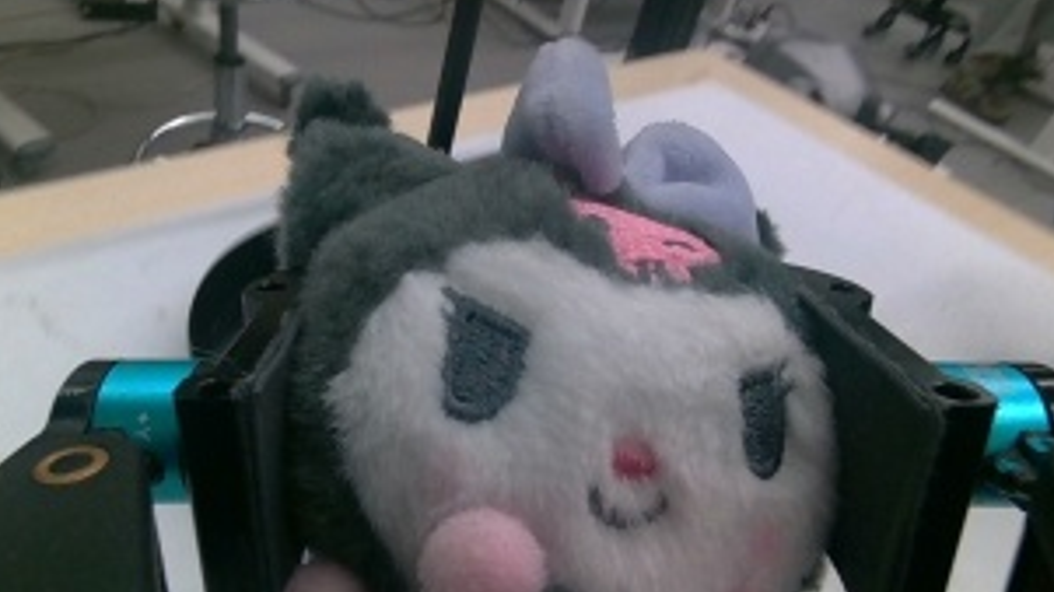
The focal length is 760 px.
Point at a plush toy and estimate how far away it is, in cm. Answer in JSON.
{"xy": [558, 439], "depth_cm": 7.3}
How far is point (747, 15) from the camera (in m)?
2.88
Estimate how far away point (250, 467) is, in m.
0.07
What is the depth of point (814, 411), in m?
0.08
